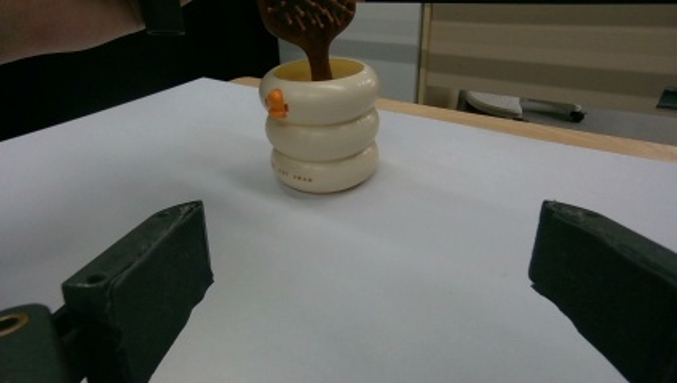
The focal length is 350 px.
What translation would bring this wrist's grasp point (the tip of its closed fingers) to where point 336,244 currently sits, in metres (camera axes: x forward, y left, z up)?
(0.146, 0.010, -0.031)

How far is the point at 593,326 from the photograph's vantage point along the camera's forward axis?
0.246ft

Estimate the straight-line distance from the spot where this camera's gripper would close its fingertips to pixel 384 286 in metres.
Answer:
0.125

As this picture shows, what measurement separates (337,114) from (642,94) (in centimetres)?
133.2

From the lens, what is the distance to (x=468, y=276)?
0.745ft

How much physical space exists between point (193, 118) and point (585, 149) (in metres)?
0.483

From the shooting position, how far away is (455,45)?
136.0 cm

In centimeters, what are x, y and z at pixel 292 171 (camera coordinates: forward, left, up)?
(30.3, 3.8, 1.8)

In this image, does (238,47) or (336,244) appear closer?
(336,244)

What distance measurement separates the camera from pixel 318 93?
0.261 metres

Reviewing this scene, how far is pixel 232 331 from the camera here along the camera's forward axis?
20.1 cm

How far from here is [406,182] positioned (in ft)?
1.070

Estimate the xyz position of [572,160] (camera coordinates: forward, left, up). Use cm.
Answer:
(34.5, -23.6, 3.2)

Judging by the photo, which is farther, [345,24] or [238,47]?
[238,47]

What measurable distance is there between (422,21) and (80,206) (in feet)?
4.560

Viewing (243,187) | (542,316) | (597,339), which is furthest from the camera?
(243,187)

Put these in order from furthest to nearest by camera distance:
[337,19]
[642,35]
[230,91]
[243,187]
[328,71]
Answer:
[642,35] > [230,91] > [243,187] > [328,71] > [337,19]

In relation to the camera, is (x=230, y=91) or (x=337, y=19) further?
(x=230, y=91)

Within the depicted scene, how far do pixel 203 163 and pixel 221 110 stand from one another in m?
0.165

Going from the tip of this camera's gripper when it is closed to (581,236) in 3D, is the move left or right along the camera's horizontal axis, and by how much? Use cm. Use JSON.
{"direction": "right", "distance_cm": 4.5}

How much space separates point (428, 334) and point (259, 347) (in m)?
0.095

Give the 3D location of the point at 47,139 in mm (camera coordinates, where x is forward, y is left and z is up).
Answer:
(446, 376, 69)

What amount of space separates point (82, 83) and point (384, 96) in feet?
3.778

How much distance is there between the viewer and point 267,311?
8.32 inches

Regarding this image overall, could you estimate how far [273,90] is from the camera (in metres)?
0.270

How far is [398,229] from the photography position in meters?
0.271

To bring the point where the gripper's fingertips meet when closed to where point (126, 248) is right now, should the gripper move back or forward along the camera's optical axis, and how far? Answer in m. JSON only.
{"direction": "back", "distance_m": 0.046}
